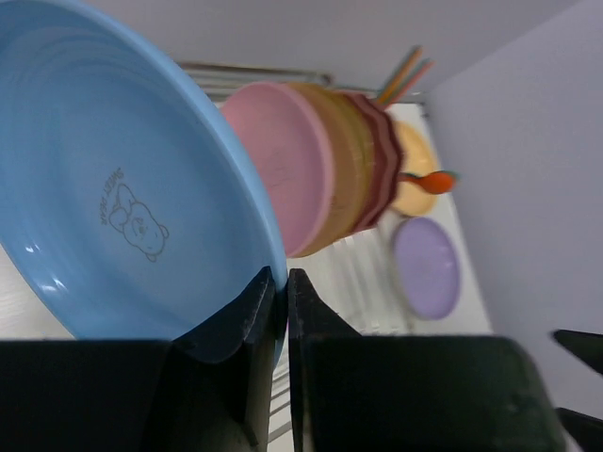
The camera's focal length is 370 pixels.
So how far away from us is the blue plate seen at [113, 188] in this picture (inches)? roughly 6.7 inches
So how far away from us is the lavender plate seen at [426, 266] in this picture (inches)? roughly 30.9 inches
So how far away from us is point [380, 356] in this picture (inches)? roughly 1.3 inches
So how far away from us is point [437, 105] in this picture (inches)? roughly 33.5 inches
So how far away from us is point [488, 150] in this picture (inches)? roughly 31.0 inches
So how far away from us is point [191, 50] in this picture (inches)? roughly 18.2 inches
